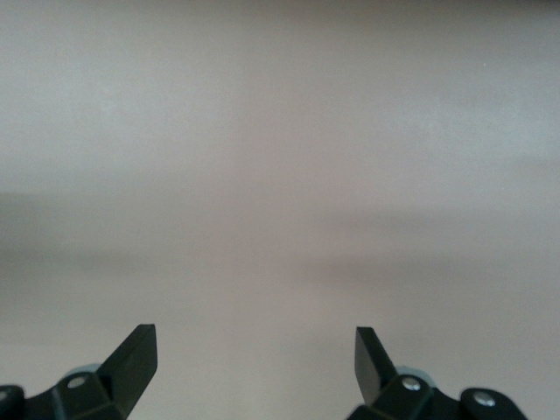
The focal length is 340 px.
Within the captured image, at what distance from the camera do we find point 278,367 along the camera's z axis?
1.895 ft

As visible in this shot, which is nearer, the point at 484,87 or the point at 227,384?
the point at 484,87

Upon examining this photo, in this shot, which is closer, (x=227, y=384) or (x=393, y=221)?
(x=393, y=221)

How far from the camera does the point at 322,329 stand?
0.569m

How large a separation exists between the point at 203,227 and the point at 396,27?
0.419 m

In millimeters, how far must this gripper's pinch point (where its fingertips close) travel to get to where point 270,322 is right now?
419

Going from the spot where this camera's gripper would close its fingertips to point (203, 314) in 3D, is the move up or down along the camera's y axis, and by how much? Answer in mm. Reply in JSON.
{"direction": "down", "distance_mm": 111}

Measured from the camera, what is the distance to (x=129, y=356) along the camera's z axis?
123mm

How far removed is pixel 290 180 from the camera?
0.526 m

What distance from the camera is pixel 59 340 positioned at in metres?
0.557

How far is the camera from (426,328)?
0.574 metres

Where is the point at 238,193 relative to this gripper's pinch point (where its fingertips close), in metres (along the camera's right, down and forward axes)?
(-0.057, -0.087, 0.363)

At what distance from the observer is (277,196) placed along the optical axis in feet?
1.737

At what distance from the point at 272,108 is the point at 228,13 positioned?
0.480ft

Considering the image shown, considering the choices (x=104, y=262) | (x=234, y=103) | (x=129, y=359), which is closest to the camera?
(x=129, y=359)

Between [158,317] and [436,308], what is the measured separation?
0.464 meters

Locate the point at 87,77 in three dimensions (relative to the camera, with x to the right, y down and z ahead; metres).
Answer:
(-0.285, -0.196, 0.492)

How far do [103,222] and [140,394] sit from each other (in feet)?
1.504

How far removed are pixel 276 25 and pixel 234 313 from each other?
0.450 metres

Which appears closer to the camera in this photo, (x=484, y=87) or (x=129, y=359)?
(x=129, y=359)

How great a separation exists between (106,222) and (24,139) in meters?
0.169

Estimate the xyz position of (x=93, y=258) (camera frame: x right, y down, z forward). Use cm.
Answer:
(-30.1, 7.5, 53.6)

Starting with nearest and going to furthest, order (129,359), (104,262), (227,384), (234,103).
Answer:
1. (129,359)
2. (234,103)
3. (104,262)
4. (227,384)

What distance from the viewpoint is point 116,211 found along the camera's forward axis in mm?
525

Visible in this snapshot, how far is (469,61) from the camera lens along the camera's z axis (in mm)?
506

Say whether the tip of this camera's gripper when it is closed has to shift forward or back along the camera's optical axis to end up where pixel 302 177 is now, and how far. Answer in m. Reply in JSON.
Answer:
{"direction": "forward", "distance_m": 0.362}

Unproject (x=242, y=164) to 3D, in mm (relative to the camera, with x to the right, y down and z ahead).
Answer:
(-60, -72, 520)
